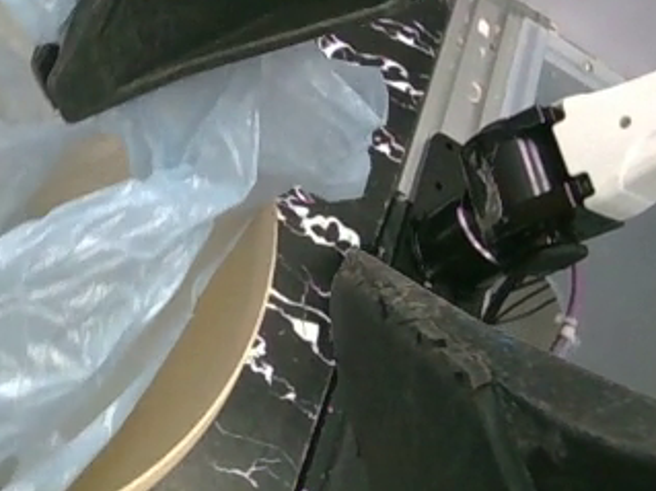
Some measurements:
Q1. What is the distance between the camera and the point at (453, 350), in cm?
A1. 10.5

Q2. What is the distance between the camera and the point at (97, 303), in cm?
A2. 19.2

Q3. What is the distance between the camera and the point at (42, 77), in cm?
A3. 18.1

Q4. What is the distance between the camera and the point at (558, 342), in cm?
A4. 68.3

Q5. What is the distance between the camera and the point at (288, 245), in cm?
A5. 60.2

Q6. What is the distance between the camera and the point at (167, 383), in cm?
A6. 29.0

